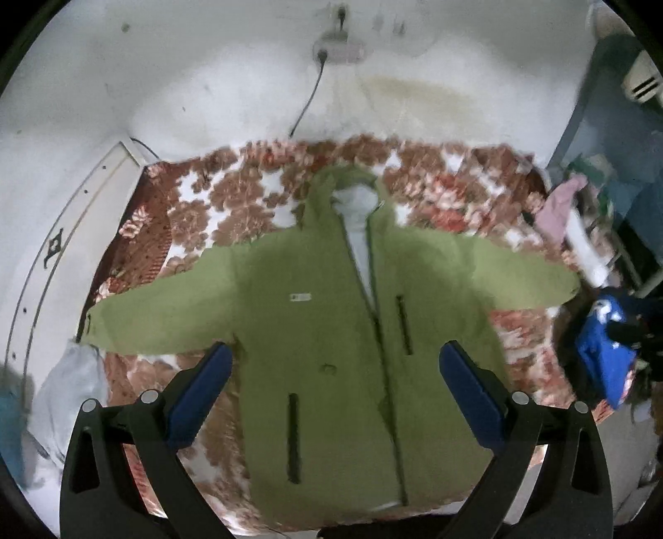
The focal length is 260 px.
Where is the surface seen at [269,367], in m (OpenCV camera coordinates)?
(-0.143, 0.201, 0.511)

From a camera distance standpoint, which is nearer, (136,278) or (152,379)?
(152,379)

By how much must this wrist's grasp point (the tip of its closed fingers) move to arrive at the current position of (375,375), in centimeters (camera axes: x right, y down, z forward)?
(8.7, 18.7, 39.3)

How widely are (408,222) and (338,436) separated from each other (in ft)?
2.124

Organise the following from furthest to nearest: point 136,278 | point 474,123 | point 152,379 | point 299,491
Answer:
point 474,123
point 136,278
point 152,379
point 299,491

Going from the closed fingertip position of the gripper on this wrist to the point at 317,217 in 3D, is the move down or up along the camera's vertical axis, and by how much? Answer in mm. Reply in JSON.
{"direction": "up", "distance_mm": 205}

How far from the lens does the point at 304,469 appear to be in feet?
1.278

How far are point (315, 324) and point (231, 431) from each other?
1.027 feet

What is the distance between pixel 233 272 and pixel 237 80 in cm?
72.0

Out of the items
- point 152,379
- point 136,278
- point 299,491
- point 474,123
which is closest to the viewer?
point 299,491

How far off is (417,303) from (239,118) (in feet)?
3.075

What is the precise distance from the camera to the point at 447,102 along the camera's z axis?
31.26 inches

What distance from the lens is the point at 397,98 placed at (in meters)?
0.801

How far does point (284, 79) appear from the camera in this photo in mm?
716

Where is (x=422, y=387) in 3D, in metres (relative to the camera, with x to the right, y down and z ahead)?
(0.192, 0.251, 0.501)

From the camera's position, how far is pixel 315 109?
0.837m

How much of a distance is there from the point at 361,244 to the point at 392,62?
2.281 ft

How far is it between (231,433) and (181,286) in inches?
16.35

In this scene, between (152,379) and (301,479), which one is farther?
(152,379)

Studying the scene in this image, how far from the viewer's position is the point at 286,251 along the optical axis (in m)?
0.687

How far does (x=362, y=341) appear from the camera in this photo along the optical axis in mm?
569

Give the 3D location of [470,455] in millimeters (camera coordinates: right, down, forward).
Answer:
(297, 397, 395)

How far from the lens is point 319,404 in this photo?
47.8 cm

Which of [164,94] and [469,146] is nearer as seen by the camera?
[164,94]

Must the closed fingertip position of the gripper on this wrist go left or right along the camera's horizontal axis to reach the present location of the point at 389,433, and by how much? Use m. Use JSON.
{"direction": "right", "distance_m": 0.110}

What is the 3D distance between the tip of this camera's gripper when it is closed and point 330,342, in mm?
448

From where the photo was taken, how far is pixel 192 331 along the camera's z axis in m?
0.550
